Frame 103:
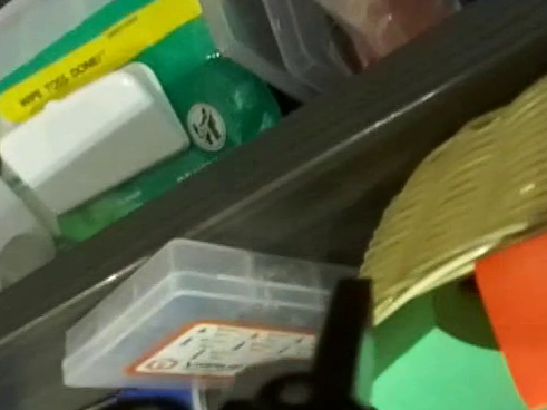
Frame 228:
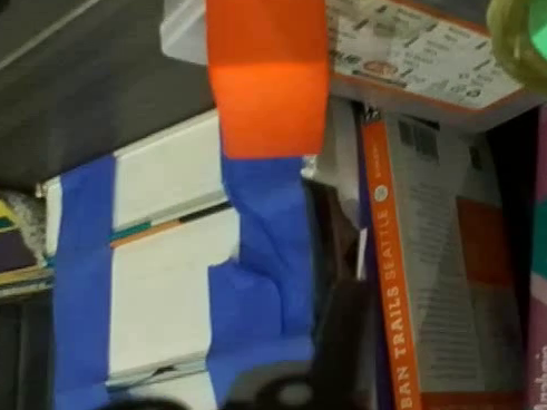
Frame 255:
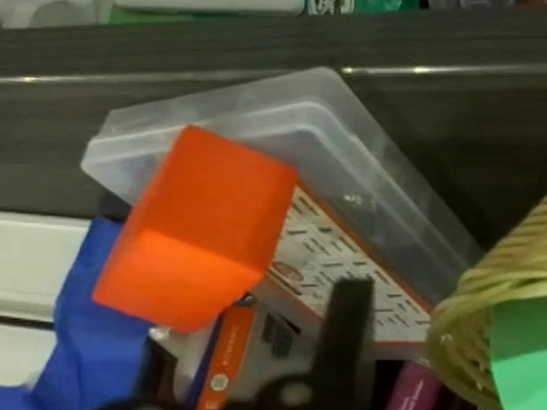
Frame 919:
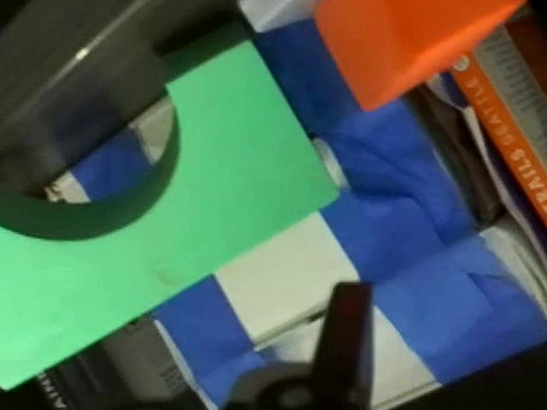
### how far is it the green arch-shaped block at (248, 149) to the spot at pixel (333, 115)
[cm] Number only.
5.0

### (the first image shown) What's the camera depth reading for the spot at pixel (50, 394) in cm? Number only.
45.6

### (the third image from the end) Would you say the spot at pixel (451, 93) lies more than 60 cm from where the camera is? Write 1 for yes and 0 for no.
0

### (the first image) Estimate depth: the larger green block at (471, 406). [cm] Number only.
26.6

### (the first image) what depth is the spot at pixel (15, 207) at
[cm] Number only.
57.1

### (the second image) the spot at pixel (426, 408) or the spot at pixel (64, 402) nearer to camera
spot at pixel (426, 408)

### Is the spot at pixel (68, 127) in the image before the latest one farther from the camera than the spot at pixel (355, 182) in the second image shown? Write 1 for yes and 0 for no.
0

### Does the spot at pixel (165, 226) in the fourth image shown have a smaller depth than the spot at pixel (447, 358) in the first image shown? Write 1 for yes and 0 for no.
0

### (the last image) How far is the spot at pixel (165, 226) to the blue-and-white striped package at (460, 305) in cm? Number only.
12.8

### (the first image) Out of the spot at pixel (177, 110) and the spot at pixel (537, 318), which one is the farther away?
spot at pixel (177, 110)

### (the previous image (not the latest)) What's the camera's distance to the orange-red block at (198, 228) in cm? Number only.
23.4

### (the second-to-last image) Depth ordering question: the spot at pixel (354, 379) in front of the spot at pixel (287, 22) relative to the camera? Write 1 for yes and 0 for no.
1

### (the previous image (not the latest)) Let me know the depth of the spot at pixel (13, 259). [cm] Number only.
39.3

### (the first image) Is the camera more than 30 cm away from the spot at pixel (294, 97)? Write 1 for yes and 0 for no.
1

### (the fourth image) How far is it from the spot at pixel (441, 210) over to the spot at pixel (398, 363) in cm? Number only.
8.7

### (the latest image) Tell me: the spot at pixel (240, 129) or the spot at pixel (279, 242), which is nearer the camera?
spot at pixel (240, 129)

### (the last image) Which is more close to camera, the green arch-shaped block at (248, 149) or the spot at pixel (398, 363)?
green arch-shaped block at (248, 149)

